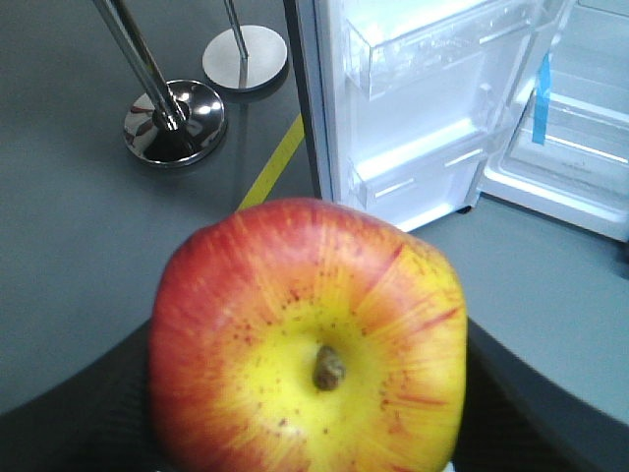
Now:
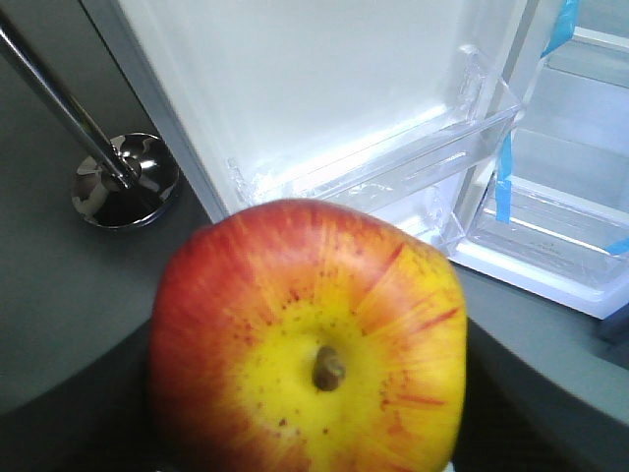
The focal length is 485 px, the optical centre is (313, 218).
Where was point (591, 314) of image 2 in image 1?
[614, 237]
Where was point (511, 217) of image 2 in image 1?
[548, 136]
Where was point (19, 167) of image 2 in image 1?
[69, 112]
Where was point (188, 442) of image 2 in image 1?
on the gripper
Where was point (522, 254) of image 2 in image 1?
[551, 179]
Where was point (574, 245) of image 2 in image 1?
[602, 162]
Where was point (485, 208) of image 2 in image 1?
[522, 128]
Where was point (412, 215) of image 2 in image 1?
[462, 118]
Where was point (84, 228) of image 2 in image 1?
[134, 165]
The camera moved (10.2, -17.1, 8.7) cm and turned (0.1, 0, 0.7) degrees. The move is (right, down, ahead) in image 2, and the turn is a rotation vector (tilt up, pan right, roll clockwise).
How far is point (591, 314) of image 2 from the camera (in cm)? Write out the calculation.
Same point in image 1: (614, 237)
Lens distortion: small
Without the rotation = (614, 237) rotated by (-0.1, 0, -0.7) degrees = (614, 234)
Disparity in y = 234 − 314 = -80 px
Pixels from centre = 234 − 218 = 16 px
Depth = (focal length × move down − pixels from centre × move ahead) ÷ disparity = (485 × (-17.1) − 16 × 8.7) ÷ (-80) = (-8293.5 − 139.2) ÷ (-80) = -8432.7 ÷ (-80) = 105.4 cm
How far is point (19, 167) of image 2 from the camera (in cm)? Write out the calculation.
Same point in image 1: (69, 112)
Lens distortion: small
Without the rotation = (69, 112) rotated by (-0.1, 0, -0.7) degrees = (68, 116)
Disparity in y = 116 − 167 = -51 px
Pixels from centre = 116 − 218 = -102 px
Depth = (focal length × move down − pixels from centre × move ahead) ÷ disparity = (485 × (-17.1) − (-102) × 8.7) ÷ (-51) = (-8293.5 − (-887.4)) ÷ (-51) = -7406.1 ÷ (-51) = 145.2 cm
